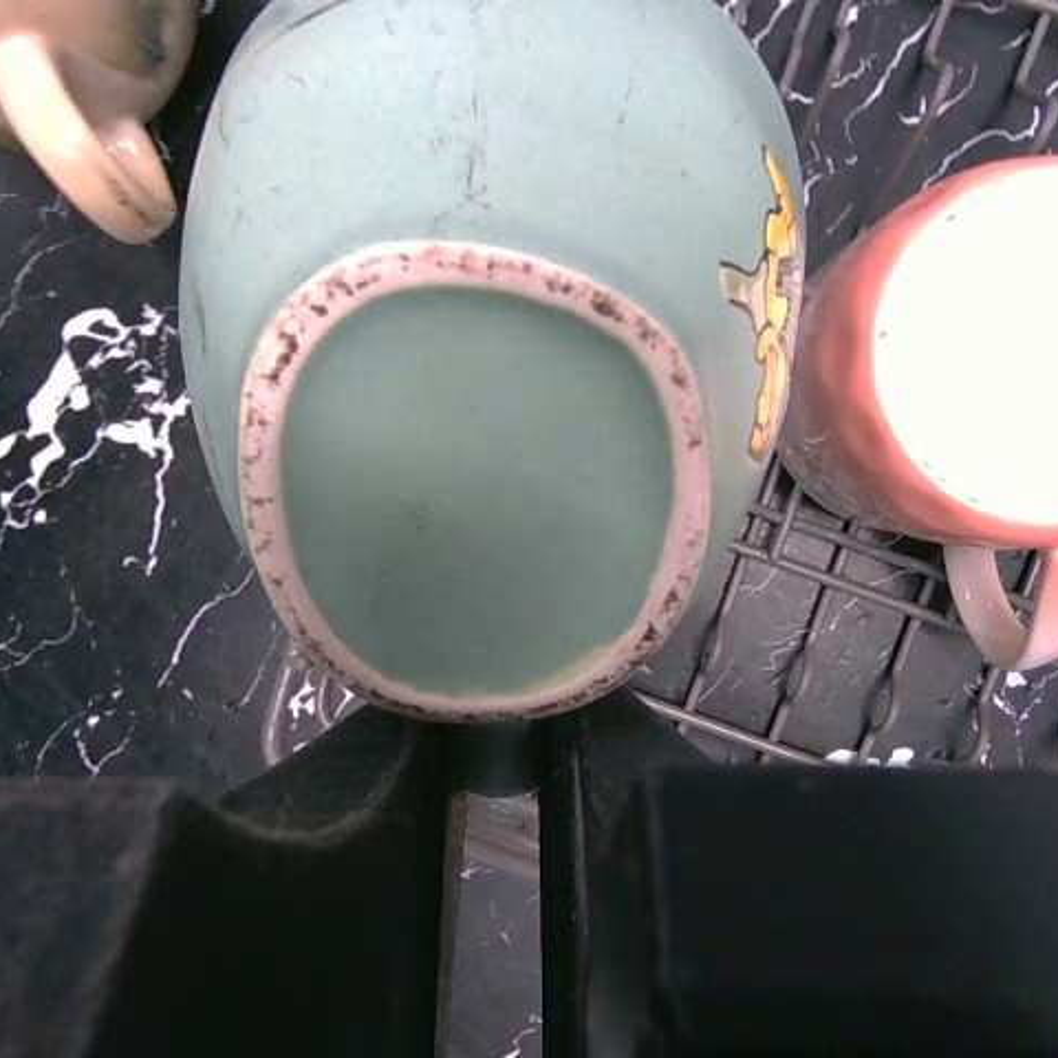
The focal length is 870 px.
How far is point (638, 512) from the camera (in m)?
0.080
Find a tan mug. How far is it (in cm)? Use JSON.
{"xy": [56, 78], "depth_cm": 21.1}
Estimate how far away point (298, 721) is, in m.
0.294
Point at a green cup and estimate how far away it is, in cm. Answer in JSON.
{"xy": [492, 274], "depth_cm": 6.9}
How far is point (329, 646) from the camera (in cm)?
8.4
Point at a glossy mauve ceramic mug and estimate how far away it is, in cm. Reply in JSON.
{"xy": [1015, 358], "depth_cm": 17.3}
